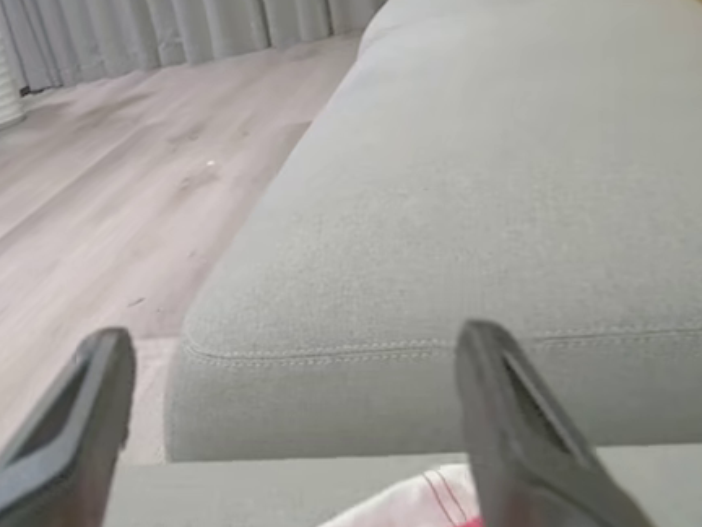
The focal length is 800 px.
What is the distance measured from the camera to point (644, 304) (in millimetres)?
503

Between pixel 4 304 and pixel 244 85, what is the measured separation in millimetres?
1683

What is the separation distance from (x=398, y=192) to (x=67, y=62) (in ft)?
11.998

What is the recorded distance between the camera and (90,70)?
3.896m

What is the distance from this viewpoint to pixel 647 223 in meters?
0.562

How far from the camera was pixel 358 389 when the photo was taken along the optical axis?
0.530 m

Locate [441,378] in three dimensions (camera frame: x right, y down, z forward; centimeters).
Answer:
(5.7, 7.4, 51.8)

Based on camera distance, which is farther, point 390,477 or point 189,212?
point 189,212

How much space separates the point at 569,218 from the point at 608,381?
135 millimetres

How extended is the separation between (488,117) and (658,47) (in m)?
0.289

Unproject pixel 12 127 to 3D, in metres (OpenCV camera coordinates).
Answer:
(-1.409, -0.564, 3.246)

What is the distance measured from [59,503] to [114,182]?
7.364ft

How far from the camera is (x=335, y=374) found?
53.5 cm

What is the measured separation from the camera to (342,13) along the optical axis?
3612 mm

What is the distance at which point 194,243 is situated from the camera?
1.676 meters

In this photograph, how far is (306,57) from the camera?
129.63 inches

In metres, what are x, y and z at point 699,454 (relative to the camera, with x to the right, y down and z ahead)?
(0.151, 0.084, 0.359)

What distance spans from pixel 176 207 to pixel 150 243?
0.198 metres

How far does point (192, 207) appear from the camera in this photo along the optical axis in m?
1.877
